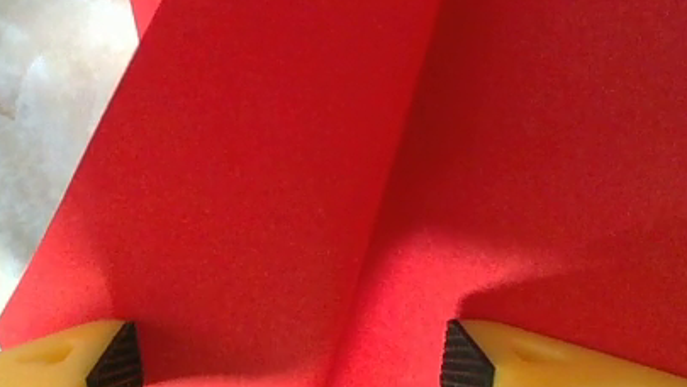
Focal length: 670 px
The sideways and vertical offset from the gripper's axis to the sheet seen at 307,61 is 0.1 inches right and 1.6 inches up.
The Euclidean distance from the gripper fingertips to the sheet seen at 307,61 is 1.7 inches.
